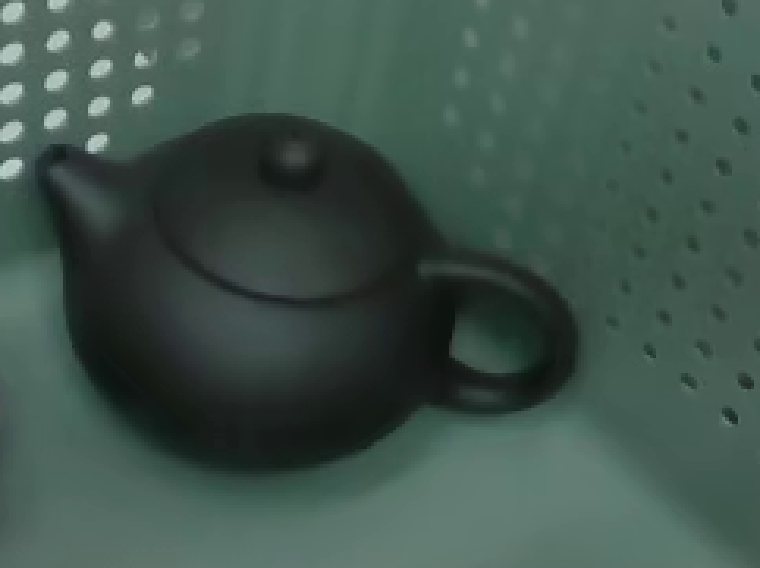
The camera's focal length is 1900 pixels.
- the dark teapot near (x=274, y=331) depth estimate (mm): 363
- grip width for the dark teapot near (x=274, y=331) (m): 0.088
